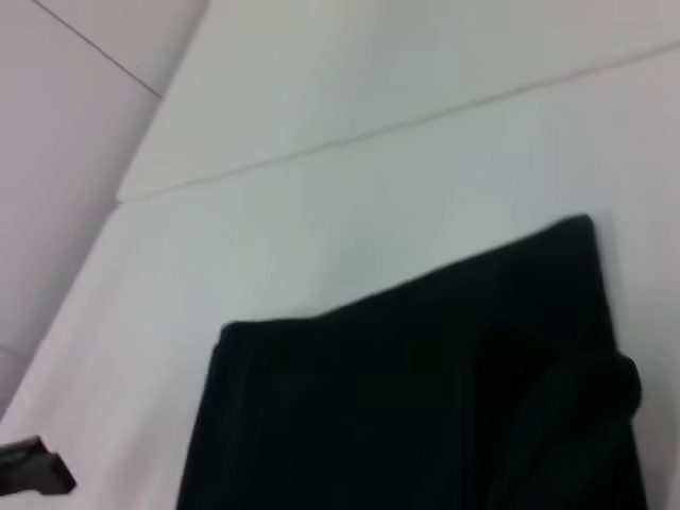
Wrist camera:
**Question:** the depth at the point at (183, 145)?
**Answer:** Maybe 74.2 cm.

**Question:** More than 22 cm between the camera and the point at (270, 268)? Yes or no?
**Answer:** yes

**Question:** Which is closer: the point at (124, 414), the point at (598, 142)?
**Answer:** The point at (598, 142) is closer.

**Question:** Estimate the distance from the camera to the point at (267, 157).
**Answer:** Looks like 58.8 cm.

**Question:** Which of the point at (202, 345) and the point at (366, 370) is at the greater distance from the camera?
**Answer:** The more distant is the point at (202, 345).

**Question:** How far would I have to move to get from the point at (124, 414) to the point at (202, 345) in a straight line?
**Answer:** ~9.6 cm

